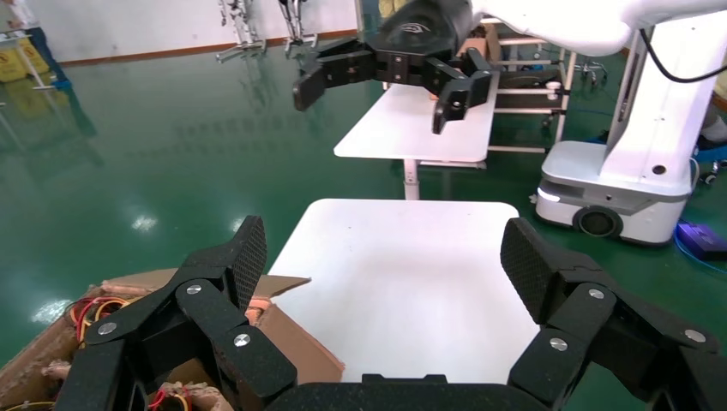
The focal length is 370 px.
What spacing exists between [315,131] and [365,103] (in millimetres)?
729

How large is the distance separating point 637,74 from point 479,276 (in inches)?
46.69

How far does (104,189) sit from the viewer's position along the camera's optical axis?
267.8 centimetres

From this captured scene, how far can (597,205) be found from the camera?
164.9 cm

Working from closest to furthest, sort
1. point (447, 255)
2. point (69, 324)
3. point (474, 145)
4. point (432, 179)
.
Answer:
1. point (69, 324)
2. point (447, 255)
3. point (474, 145)
4. point (432, 179)

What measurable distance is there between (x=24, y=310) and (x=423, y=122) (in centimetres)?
208.5

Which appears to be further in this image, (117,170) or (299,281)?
(117,170)

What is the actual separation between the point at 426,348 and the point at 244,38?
640.5 cm

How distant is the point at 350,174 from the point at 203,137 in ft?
5.021

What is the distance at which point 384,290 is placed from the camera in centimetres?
79.7

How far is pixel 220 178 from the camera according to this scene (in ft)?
8.874

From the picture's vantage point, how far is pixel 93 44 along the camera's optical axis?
5954 millimetres

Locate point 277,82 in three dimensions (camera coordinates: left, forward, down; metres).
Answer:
(1.030, 4.423, -1.517)

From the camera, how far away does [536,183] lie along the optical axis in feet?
7.131

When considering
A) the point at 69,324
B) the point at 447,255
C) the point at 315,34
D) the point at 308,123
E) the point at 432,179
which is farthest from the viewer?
the point at 315,34

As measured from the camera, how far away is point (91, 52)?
6.013 meters

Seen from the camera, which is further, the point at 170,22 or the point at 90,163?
the point at 170,22

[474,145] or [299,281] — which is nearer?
[299,281]

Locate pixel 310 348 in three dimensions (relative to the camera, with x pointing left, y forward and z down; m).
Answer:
(0.063, 0.440, 0.163)

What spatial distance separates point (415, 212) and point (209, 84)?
14.216ft

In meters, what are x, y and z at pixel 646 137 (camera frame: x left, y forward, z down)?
(-1.119, 1.462, -0.288)

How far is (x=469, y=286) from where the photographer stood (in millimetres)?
784

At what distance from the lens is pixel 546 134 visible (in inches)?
103.72
